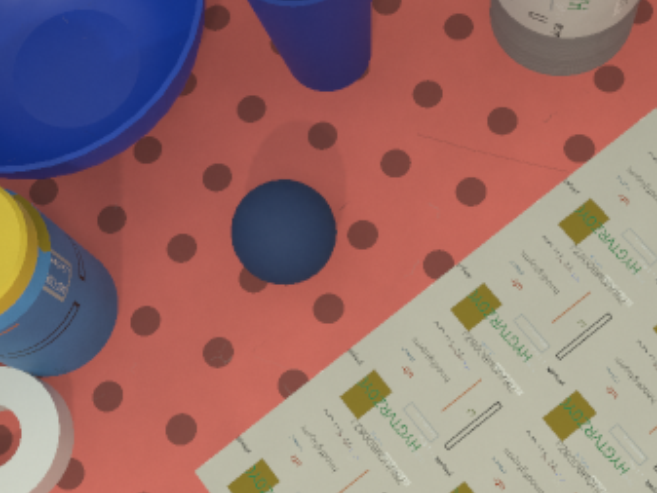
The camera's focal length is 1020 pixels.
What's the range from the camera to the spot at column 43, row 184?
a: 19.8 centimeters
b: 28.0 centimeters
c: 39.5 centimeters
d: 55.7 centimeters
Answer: d: 55.7 centimeters
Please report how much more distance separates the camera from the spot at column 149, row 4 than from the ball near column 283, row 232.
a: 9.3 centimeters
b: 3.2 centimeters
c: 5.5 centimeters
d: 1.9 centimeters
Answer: a: 9.3 centimeters
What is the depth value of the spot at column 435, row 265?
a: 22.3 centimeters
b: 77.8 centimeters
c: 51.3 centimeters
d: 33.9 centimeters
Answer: c: 51.3 centimeters
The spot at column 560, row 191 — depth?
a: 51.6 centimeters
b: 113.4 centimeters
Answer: a: 51.6 centimeters
